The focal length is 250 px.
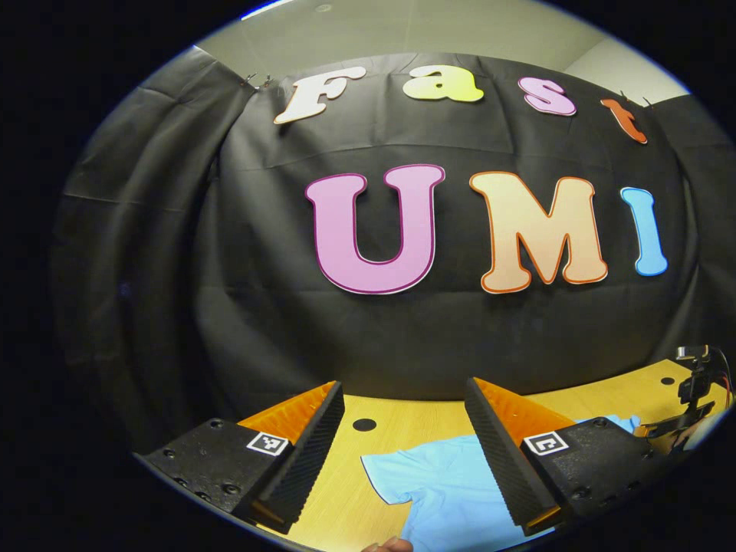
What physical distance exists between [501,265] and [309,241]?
42.6 centimetres

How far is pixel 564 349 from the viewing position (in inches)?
15.61

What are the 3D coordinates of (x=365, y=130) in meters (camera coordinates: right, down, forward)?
(-0.025, -0.443, 0.554)

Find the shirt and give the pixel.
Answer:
(446, 483)

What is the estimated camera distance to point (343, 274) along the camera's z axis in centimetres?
53.2

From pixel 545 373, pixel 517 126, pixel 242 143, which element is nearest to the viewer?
pixel 545 373

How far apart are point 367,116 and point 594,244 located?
0.699 m

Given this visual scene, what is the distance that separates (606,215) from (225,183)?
1091 millimetres

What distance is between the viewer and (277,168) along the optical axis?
617mm

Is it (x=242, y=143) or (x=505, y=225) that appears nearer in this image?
(x=505, y=225)

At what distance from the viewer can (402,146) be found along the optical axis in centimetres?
51.9

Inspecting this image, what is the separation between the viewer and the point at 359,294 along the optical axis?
0.524 m

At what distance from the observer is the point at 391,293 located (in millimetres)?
504

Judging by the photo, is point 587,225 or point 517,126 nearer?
point 587,225

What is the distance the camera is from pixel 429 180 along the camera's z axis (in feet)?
1.553

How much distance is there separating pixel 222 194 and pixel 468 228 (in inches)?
28.54

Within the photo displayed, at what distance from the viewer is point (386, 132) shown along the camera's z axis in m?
0.538

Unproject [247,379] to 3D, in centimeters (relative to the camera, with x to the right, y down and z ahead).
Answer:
(-36.0, 32.6, 58.6)
